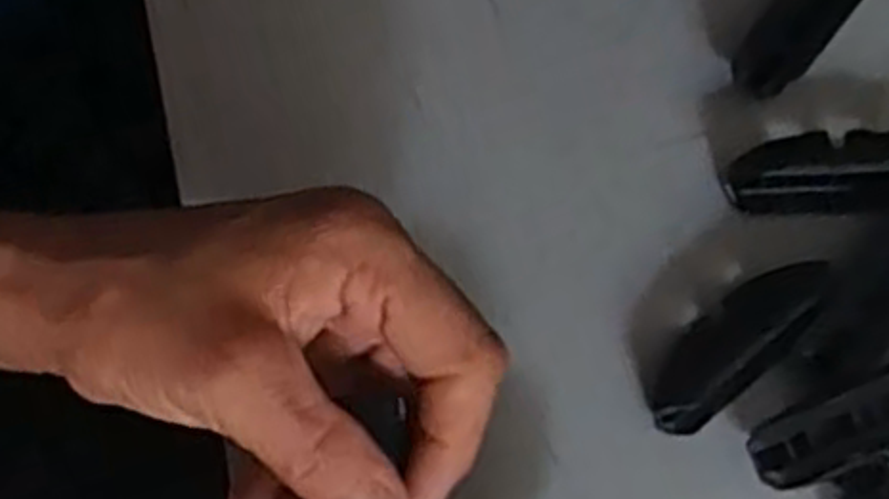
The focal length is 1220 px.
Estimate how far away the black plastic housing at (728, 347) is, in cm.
36.8
